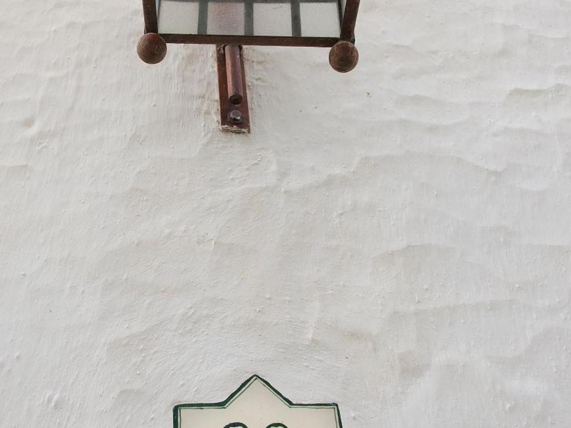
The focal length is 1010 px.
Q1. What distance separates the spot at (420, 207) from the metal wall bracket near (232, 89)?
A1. Approximately 0.32 meters

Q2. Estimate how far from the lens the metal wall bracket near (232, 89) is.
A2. Approximately 1.45 meters

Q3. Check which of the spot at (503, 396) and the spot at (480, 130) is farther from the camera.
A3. The spot at (480, 130)

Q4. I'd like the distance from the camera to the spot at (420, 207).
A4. Approximately 1.45 meters

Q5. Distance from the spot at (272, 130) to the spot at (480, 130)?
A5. Approximately 0.32 meters

